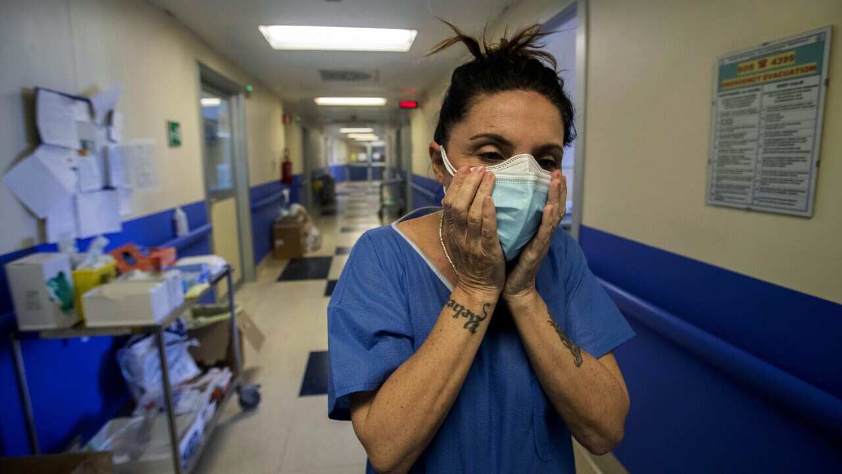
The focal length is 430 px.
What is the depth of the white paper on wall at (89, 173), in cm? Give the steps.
Endpoints: (89, 154), (89, 191)
True size ≈ 17.2 cm
Apparent size = 191 − 154 = 37 px
Depth = focal length × true size ÷ apparent size = 430 × 17.2 ÷ 37 = 199.9 cm
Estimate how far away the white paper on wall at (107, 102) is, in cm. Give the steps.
Endpoints: (105, 88), (105, 121)
True size ≈ 16.6 cm
Apparent size = 121 − 88 = 33 px
Depth = focal length × true size ÷ apparent size = 430 × 16.6 ÷ 33 = 216.3 cm
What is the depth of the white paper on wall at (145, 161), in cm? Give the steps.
Endpoints: (141, 140), (146, 189)
True size ≈ 29.7 cm
Apparent size = √((146 − 141)² + (189 − 140)²) = 49 px
Depth = focal length × true size ÷ apparent size = 430 × 29.7 ÷ 49 = 260.6 cm
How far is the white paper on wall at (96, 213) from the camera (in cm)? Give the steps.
Endpoints: (98, 190), (98, 236)
True size ≈ 21.8 cm
Apparent size = 236 − 190 = 46 px
Depth = focal length × true size ÷ apparent size = 430 × 21.8 ÷ 46 = 203.8 cm
